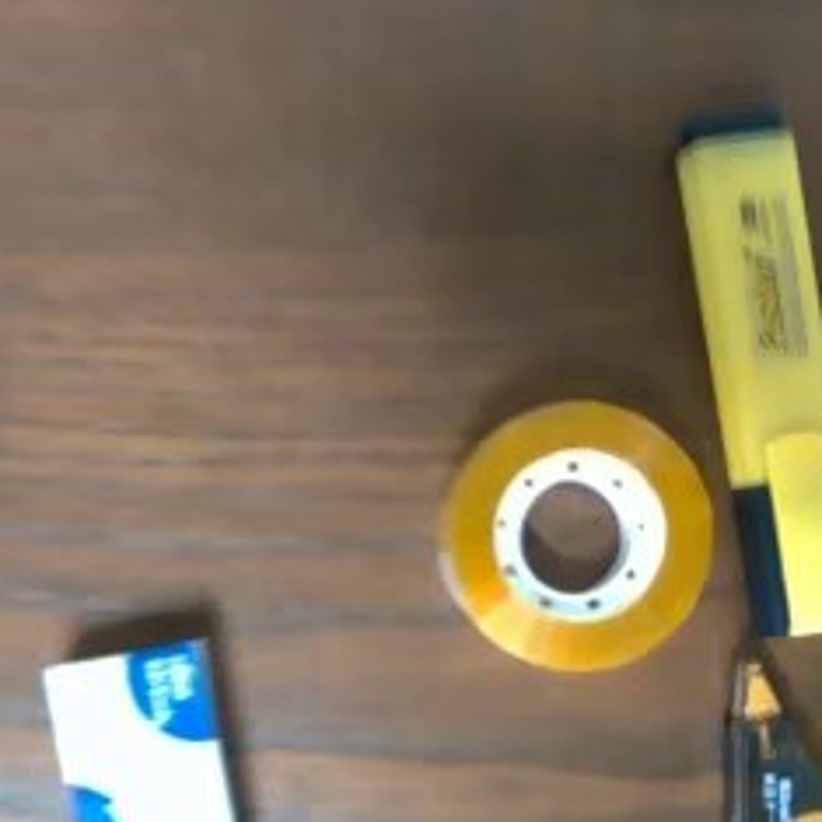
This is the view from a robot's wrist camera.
Input: How much is the width of the tape roll at (575, 445)?
[A] 2.9 cm
[B] 10.5 cm
[C] 5.6 cm
[D] 19.8 cm
Output: [C]
Input: distance camera the tape roll at (575, 445)
[A] 11.5 cm
[B] 23.5 cm
Output: [B]
